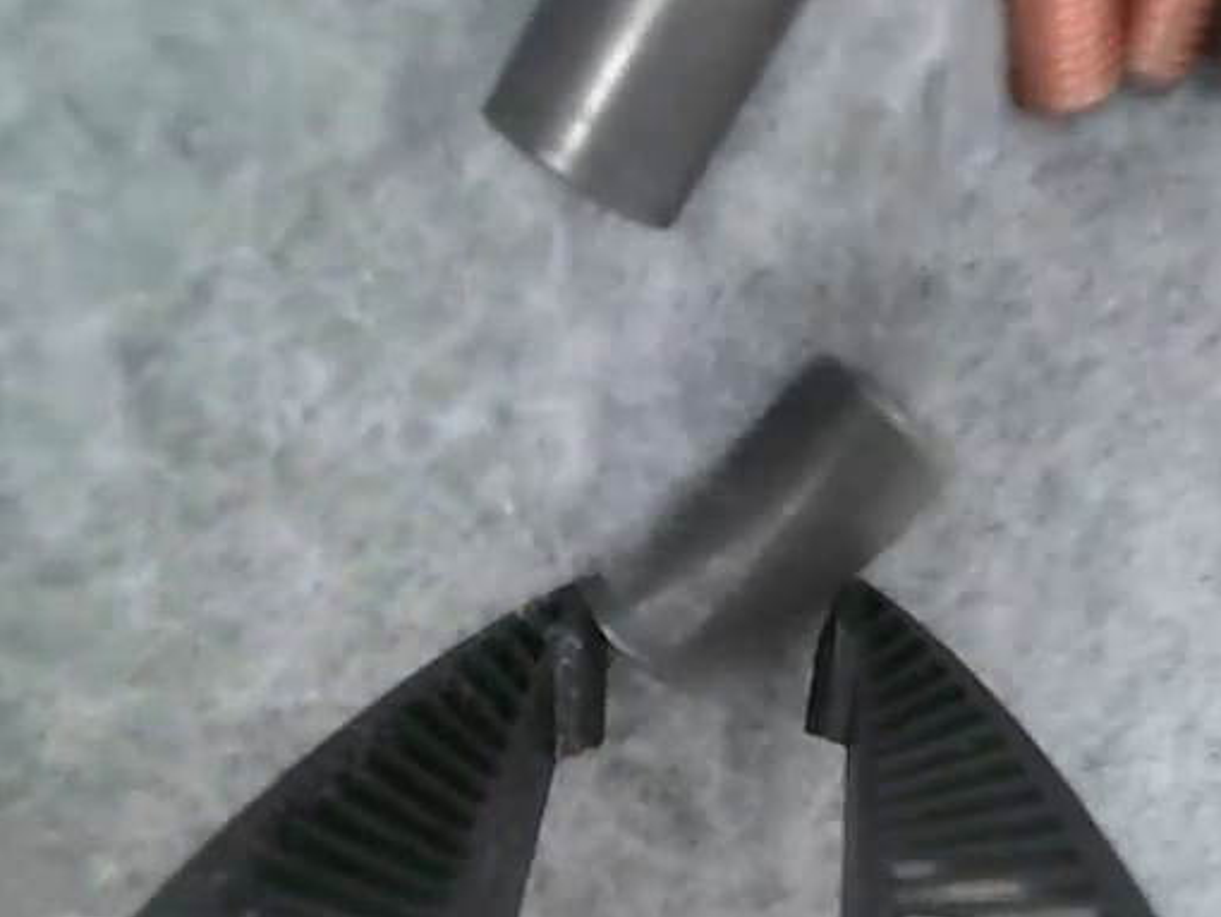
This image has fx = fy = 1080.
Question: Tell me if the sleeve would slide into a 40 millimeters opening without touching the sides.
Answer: yes

